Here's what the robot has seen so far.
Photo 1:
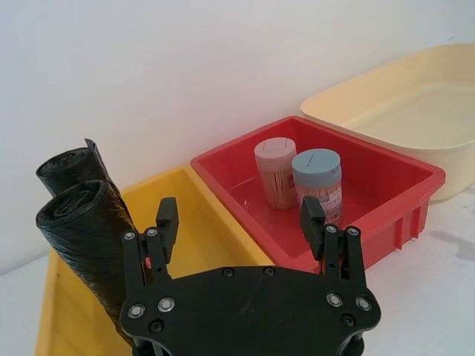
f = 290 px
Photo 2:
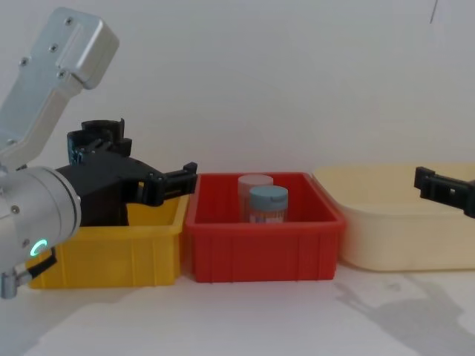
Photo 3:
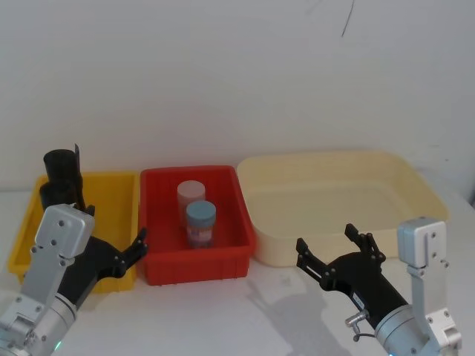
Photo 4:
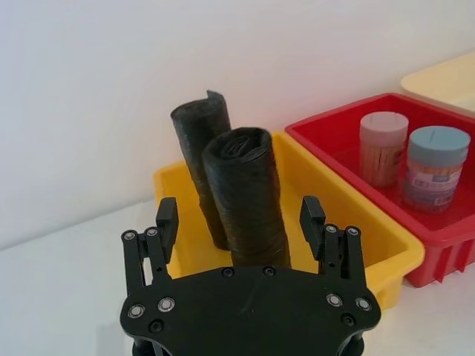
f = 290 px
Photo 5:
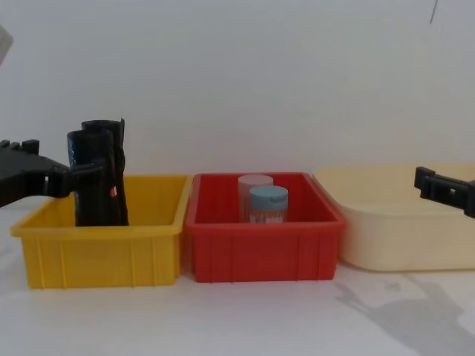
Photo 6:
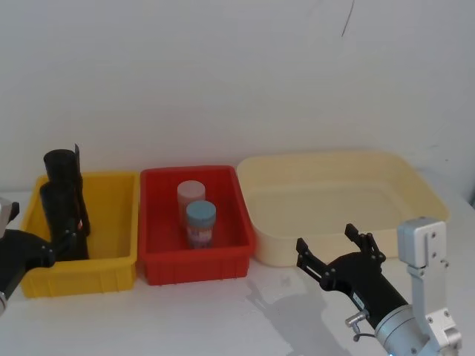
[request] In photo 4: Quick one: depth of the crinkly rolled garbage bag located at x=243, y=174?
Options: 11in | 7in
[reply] 7in
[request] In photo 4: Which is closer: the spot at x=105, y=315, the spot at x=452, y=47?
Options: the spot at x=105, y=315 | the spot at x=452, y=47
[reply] the spot at x=105, y=315
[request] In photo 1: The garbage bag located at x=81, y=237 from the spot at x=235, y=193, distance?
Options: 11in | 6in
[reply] 11in
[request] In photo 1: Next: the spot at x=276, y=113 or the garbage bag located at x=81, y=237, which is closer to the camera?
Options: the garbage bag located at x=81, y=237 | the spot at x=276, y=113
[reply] the garbage bag located at x=81, y=237
